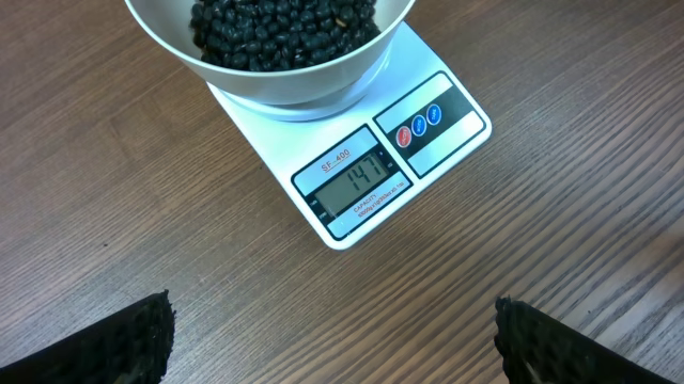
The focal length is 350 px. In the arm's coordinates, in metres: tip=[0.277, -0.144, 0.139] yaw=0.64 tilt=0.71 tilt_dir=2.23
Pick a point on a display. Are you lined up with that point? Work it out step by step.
Display: at (358, 185)
Going straight down, the gripper lands at: (344, 295)
Offset right in the image ≈ 0.009 m
Offset up in the image ≈ 0.074 m
Image right, in the arm's axes = (cos(yaw), sin(yaw)) = (cos(0.64), sin(0.64)) = (0.802, 0.597)
Image up, in the arm's axes = (-sin(yaw), cos(yaw)) = (-0.597, 0.802)
Move = offset right × image right + offset up × image up = 0.009 × (0.802, 0.597) + 0.074 × (-0.597, 0.802) = (-0.037, 0.065) m
Target = tip + move = (0.277, -0.144) + (-0.037, 0.065) = (0.240, -0.079) m
Distance to move = √((-0.037)² + 0.065²) = 0.075 m
Lined up (within 0.02 m)? 0.075 ≥ 0.02, so no
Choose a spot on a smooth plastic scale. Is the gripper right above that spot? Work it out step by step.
Smooth plastic scale: at (280, 137)
Going straight down, the gripper lands at: (344, 295)
Offset right in the image ≈ -0.046 m
Offset up in the image ≈ 0.108 m
Image right, in the arm's axes = (cos(yaw), sin(yaw)) = (cos(0.64), sin(0.64)) = (0.802, 0.597)
Image up, in the arm's axes = (-sin(yaw), cos(yaw)) = (-0.597, 0.802)
Move = offset right × image right + offset up × image up = -0.046 × (0.802, 0.597) + 0.108 × (-0.597, 0.802) = (-0.101, 0.059) m
Target = tip + move = (0.277, -0.144) + (-0.101, 0.059) = (0.176, -0.085) m
Distance to move = √((-0.101)² + 0.059²) = 0.117 m
Lined up (within 0.02 m)? 0.117 ≥ 0.02, so no
